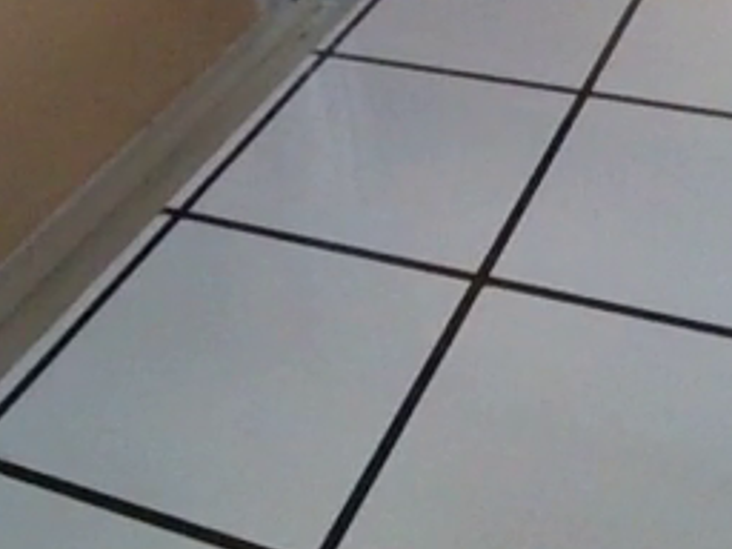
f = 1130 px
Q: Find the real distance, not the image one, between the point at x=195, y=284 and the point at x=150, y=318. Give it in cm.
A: 1.7
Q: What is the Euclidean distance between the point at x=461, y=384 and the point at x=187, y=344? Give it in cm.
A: 7.6
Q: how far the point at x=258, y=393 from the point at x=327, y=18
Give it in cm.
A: 20.7
